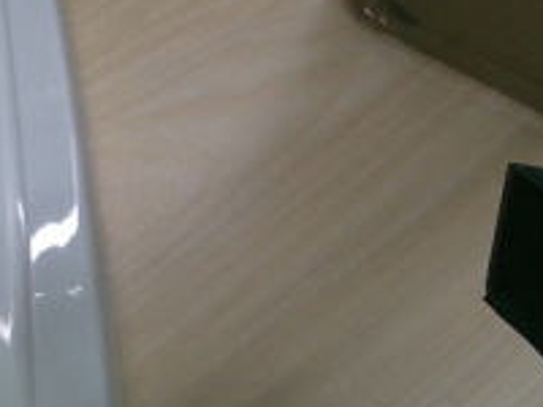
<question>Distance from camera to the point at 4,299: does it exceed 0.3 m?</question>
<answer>No</answer>
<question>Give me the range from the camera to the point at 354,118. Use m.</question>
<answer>It's roughly 0.191 m from the lens.</answer>
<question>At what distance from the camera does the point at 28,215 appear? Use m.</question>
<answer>It's about 0.153 m away.</answer>
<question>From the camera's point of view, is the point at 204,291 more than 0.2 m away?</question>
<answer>No</answer>
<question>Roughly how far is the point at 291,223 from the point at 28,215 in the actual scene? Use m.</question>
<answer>It comes to 0.074 m.</answer>
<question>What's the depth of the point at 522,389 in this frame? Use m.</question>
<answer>Its depth is about 0.162 m.</answer>
